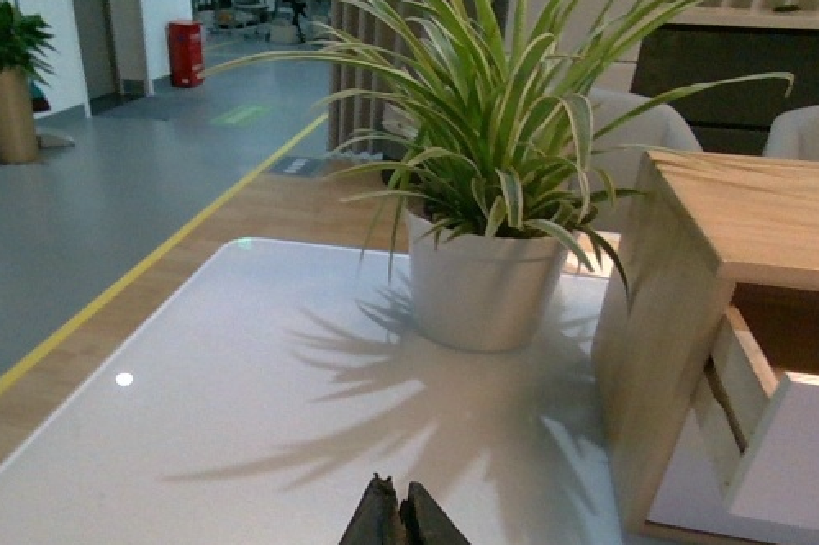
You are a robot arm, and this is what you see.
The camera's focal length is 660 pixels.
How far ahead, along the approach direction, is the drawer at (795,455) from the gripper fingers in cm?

About 15.3 centimetres

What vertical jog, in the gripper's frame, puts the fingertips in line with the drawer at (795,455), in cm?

Down by 11.1 centimetres

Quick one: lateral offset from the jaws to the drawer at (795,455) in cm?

Right by 19.8 centimetres

